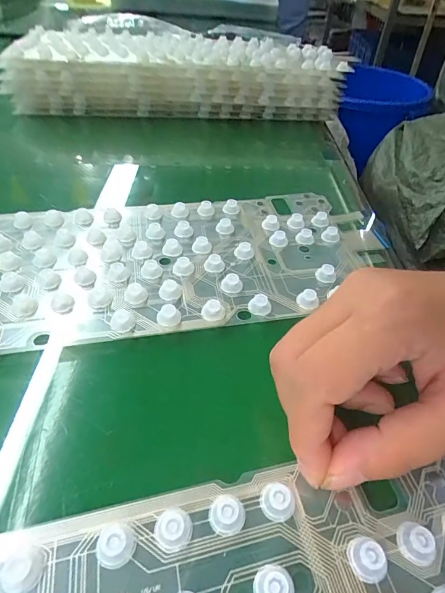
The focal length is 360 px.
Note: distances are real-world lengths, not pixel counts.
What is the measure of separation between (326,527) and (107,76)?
16.38 inches

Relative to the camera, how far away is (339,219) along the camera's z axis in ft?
0.898

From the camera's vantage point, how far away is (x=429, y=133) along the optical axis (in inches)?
33.14

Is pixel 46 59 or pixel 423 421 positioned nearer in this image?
pixel 423 421

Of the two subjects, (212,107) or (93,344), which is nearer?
(93,344)

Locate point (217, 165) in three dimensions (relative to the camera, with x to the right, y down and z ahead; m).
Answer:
(-0.005, -0.161, 0.444)

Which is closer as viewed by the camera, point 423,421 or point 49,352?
point 423,421

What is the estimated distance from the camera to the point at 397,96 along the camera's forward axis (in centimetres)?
102.3

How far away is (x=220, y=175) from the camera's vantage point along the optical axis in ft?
1.490

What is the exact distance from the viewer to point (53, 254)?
0.227 m

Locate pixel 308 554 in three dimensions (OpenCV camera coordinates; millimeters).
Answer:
(29, 87, 122)

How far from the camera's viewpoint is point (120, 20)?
0.524m

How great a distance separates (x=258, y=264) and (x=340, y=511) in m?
0.142

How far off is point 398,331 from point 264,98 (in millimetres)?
361

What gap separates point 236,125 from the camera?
0.418 m

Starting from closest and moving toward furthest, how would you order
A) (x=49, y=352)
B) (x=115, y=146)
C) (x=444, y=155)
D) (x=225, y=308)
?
1. (x=49, y=352)
2. (x=225, y=308)
3. (x=115, y=146)
4. (x=444, y=155)

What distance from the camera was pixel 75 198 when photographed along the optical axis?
466 millimetres

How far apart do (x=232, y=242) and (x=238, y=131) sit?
0.232 m

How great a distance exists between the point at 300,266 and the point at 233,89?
10.15 inches

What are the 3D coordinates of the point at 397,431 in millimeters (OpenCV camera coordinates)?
(61, 47, 124)

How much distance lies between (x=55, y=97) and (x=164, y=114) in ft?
0.357

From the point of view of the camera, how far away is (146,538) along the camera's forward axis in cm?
12.4

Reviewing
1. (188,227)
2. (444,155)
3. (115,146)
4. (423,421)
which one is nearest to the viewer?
(423,421)
